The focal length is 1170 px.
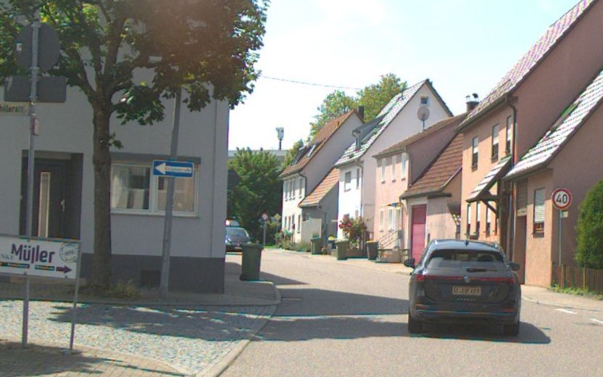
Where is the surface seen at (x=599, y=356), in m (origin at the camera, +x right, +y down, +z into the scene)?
(4.06, 2.18, 15.67)

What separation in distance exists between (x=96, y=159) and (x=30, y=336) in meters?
9.23

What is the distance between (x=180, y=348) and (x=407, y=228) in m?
46.0

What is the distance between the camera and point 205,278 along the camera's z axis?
2569 cm

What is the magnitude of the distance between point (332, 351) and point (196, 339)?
2246 mm

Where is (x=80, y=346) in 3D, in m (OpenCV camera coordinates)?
(-2.83, 1.94, 15.26)

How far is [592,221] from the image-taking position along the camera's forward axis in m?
32.1

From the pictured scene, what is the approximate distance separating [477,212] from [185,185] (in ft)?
76.1

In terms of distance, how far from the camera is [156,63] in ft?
84.6

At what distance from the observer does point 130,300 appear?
2216 centimetres

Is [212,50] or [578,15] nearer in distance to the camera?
[212,50]

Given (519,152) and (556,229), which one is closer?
(556,229)

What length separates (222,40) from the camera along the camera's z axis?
2149cm

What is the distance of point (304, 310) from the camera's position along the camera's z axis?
78.0 feet

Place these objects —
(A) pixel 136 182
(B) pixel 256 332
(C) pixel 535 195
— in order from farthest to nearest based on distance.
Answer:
(C) pixel 535 195
(A) pixel 136 182
(B) pixel 256 332

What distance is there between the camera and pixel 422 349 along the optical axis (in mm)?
16106

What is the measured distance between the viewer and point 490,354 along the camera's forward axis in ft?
50.2

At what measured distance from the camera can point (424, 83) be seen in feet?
238

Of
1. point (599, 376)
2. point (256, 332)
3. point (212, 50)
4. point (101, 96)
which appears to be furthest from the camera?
point (101, 96)

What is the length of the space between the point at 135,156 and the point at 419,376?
44.7 ft

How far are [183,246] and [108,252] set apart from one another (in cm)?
330

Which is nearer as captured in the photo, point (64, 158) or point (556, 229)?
point (64, 158)

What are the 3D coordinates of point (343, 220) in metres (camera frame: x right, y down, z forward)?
(2.54, 1.85, 71.59)
